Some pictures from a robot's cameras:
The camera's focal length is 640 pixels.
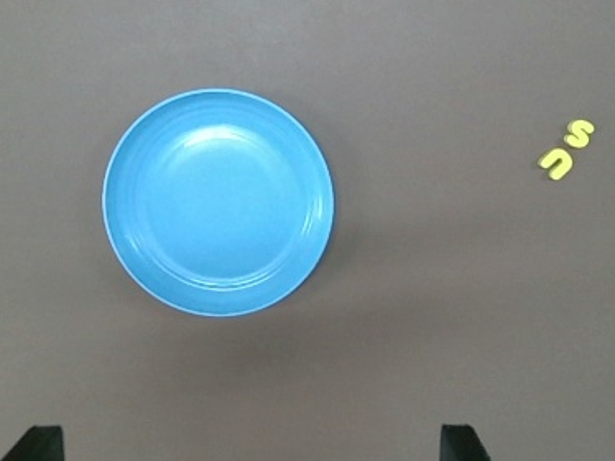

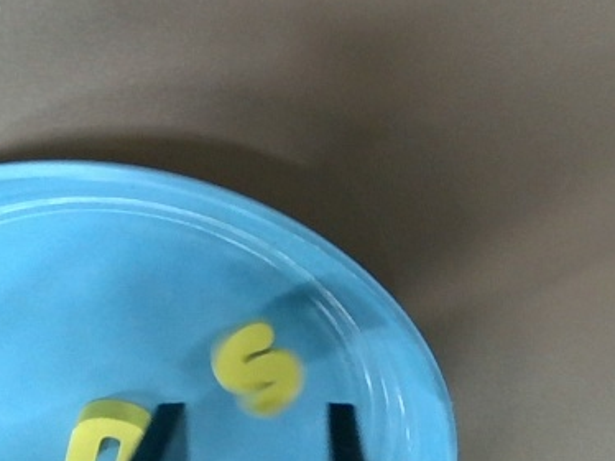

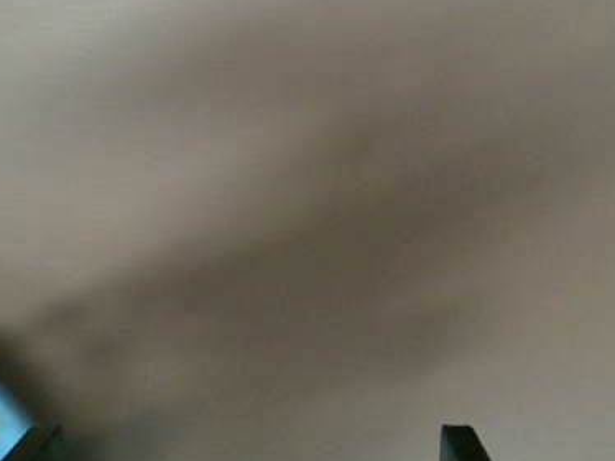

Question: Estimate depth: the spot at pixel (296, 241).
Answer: 0.226 m.

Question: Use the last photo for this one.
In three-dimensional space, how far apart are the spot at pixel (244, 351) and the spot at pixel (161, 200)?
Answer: 0.066 m.

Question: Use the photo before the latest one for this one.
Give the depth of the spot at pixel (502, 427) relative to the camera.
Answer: 0.212 m.

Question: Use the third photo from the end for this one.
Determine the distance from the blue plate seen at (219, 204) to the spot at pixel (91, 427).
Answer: 0.246 m.

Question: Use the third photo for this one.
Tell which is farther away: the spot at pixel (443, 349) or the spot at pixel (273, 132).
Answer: The spot at pixel (443, 349).

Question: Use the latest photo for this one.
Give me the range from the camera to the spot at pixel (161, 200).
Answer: 0.215 m.

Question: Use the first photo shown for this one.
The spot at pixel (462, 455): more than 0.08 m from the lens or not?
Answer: Yes.

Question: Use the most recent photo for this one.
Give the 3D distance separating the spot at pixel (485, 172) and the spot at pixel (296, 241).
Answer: 0.070 m.

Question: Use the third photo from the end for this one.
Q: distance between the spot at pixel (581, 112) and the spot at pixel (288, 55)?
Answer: 0.264 m.

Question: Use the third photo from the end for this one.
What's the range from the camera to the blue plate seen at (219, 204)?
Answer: 0.561 m.

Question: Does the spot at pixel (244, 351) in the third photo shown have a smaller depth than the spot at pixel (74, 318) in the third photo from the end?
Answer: Yes.

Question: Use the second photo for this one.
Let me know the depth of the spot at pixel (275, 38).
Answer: 0.150 m.

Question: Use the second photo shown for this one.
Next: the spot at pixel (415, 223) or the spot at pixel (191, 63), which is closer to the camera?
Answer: The spot at pixel (191, 63).

